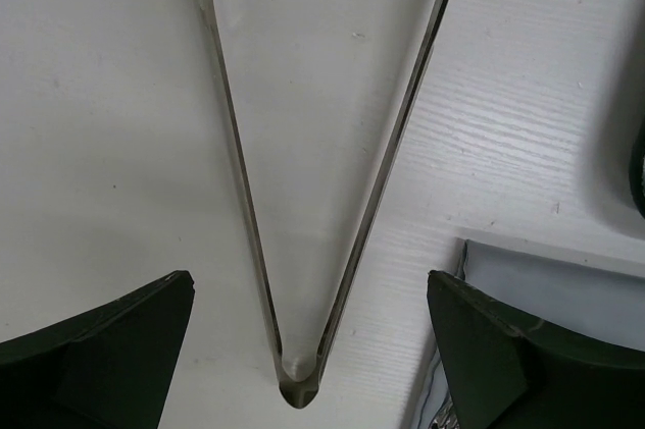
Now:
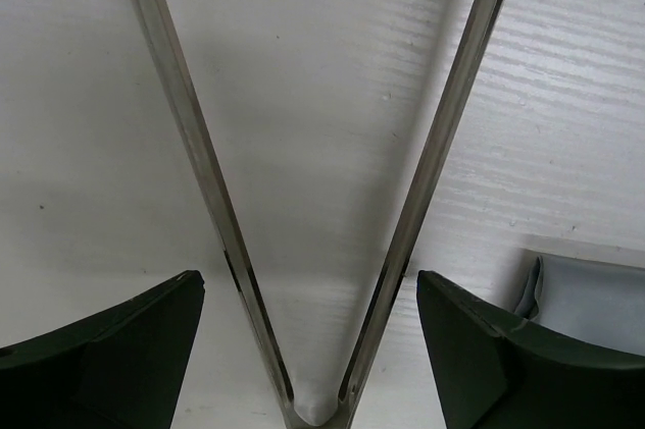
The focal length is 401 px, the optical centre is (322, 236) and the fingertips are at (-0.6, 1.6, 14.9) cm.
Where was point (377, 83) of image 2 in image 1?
[353, 113]
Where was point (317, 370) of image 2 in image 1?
[301, 331]
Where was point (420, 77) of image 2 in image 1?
[382, 111]
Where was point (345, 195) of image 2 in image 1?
[329, 190]
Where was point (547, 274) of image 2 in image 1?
[471, 254]
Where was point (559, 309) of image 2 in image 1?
[481, 280]
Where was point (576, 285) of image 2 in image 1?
[492, 262]
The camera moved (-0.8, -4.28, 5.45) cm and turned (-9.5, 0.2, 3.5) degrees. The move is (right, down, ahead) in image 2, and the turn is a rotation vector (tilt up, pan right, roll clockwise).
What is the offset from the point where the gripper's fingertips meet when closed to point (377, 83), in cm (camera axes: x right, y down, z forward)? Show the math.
Same point in image 1: (353, 113)
Lens distortion: small
With the camera's turn undone = (353, 113) rotated by (9.5, -0.2, -3.5) degrees = (343, 34)
Disparity in y = 34 - 83 = -49 px
Pixels from centre = 34 - 236 = -202 px
Depth = (focal length · move down - pixels from centre · move ahead) / disparity = (401 · (-4.28) - (-202) · 5.45) / (-49) = (-1716.28 - (-1100.9)) / (-49) = -615.38 / (-49) = 12.6 cm
Right of the camera = (x - centre x) · depth / focal length = (377 - 322) · 12.6 / 401 = 1.7 cm
Down from the camera = (y - centre y) · depth / focal length = (83 - 236) · 12.6 / 401 = -4.8 cm
Offset = (right, down, depth) - fingertips = (1.7, -4.8, 12.6) - (-0.6, 1.6, 14.9) = (2.3, -6.4, -2.3) cm
Between the fingers? no
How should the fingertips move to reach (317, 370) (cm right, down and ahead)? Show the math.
Same point in image 1: (301, 331)
Lens distortion: small
With the camera's turn undone = (301, 331) rotated by (9.5, -0.2, -3.5) degrees = (304, 264)
Disparity in y = 264 - 370 = -106 px
Pixels from centre = 264 - 236 = 28 px
Depth = (focal length · move down - pixels from centre · move ahead) / disparity = (401 · (-4.28) - 28 · 5.45) / (-106) = (-1716.28 - 152.6) / (-106) = -1868.88 / (-106) = 17.6 cm
Right of the camera = (x - centre x) · depth / focal length = (317 - 322) · 17.6 / 401 = -0.2 cm
Down from the camera = (y - centre y) · depth / focal length = (370 - 236) · 17.6 / 401 = 5.9 cm
Offset = (right, down, depth) - fingertips = (-0.2, 5.9, 17.6) - (-0.6, 1.6, 14.9) = (0.4, 4.3, 2.7) cm
Between the fingers? no
